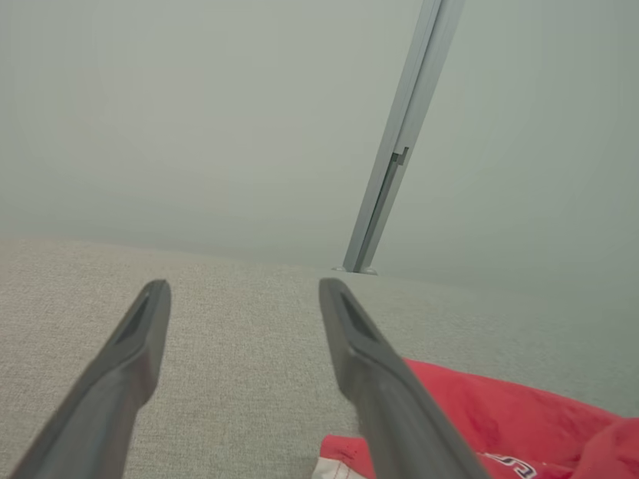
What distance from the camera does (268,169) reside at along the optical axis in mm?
697

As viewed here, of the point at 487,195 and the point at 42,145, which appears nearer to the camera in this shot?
the point at 42,145

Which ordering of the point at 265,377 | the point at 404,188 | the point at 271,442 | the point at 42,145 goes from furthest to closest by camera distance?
the point at 404,188 → the point at 42,145 → the point at 265,377 → the point at 271,442

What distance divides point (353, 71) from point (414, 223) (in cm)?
32.6

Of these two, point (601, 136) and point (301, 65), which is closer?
point (301, 65)

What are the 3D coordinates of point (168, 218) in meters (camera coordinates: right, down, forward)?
(-0.286, -0.042, 0.686)

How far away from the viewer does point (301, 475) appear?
208 millimetres

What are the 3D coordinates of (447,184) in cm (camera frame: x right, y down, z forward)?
(24.9, -10.7, 80.4)

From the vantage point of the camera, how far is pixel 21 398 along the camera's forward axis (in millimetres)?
194

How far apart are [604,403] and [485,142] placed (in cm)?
54.2

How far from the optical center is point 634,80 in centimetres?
79.3

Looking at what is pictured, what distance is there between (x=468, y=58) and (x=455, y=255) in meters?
0.387

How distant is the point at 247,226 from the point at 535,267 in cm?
65.8

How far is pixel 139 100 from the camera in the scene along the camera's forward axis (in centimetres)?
60.0

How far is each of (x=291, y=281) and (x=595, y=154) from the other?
2.423 feet

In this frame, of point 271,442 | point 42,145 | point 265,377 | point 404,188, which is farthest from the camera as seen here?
point 404,188

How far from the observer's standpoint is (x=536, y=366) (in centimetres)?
38.4

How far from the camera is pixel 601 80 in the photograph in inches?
30.69

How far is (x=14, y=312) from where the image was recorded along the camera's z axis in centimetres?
25.9

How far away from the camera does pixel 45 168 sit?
59.8cm

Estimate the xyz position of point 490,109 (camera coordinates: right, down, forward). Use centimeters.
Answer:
(30.9, -23.6, 76.1)

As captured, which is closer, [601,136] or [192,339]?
[192,339]

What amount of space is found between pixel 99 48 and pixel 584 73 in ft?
2.771
